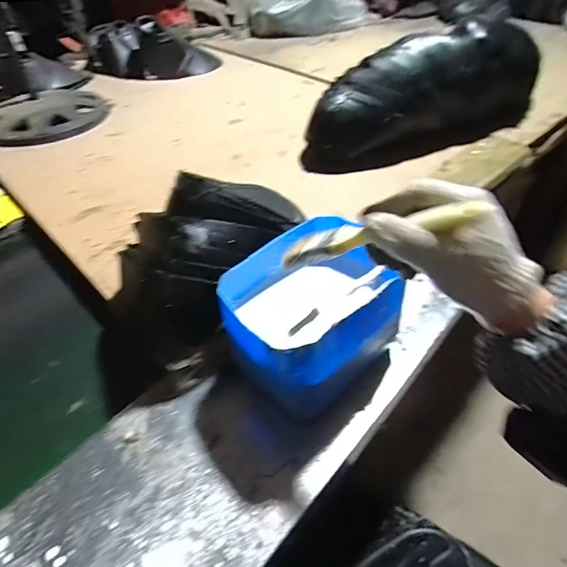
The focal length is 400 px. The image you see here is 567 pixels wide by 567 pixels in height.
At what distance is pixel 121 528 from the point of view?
358 millimetres

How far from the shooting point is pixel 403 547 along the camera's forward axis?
1.625 feet

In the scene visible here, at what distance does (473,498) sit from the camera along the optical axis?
1064mm

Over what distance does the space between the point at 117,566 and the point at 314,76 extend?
46.50 inches

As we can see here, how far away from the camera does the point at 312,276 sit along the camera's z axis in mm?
486

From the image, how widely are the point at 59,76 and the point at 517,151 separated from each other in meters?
1.19

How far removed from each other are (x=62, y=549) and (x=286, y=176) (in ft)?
2.06

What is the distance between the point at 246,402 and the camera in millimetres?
447

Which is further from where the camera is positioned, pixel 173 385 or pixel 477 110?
pixel 477 110

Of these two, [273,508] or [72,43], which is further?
[72,43]

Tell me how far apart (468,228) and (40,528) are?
443 mm

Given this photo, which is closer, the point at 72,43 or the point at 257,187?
the point at 257,187

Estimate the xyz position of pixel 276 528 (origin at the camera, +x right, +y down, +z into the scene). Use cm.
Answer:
(-0.6, 21.6, 35.1)

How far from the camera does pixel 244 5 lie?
4.773 ft

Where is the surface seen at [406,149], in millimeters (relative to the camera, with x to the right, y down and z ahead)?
(244, -266, 791)

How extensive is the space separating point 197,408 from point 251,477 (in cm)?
9.5

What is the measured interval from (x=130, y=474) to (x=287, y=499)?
0.519 feet

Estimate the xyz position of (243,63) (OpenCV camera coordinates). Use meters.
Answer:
(-0.116, -0.637, 1.153)

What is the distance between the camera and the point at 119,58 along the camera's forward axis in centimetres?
117.5

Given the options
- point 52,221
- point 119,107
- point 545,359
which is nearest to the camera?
point 545,359

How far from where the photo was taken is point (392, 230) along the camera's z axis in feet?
0.88

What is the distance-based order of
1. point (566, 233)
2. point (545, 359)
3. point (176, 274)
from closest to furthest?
1. point (545, 359)
2. point (176, 274)
3. point (566, 233)

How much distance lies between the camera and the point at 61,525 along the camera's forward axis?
14.32 inches
